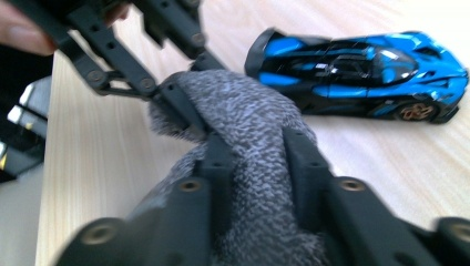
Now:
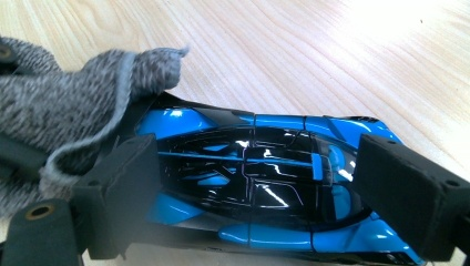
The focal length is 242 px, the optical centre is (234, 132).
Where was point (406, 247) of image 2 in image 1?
[429, 90]
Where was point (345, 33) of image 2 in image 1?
out of view
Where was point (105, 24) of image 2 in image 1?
[226, 12]
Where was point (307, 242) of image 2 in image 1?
[364, 93]
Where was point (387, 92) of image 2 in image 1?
[439, 25]
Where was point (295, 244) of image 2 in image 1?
[356, 94]
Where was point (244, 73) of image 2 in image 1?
[322, 27]
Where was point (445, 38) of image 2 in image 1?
out of view
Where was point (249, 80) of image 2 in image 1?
[326, 30]
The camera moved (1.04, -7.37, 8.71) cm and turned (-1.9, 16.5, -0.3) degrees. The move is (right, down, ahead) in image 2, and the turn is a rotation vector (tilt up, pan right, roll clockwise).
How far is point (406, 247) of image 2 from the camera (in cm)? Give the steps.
Match in image 1: (429, 90)
Lens distortion: small
With the camera's turn undone = (429, 90) rotated by (1.9, -16.5, 0.3) degrees = (334, 90)
Disparity in y = 90 − 247 = -157 px
Pixels from centre = 90 − 132 = -42 px
Depth = (focal length × move down − pixels from centre × move ahead) ÷ disparity = (242 × (-7.37) − (-42) × 8.71) ÷ (-157) = (-1783.54 − (-365.82)) ÷ (-157) = -1417.72 ÷ (-157) = 9.0 cm
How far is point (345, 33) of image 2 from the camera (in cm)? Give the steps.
Match in image 1: out of view, so can't triangulate
Depth ≈ 19.1 cm
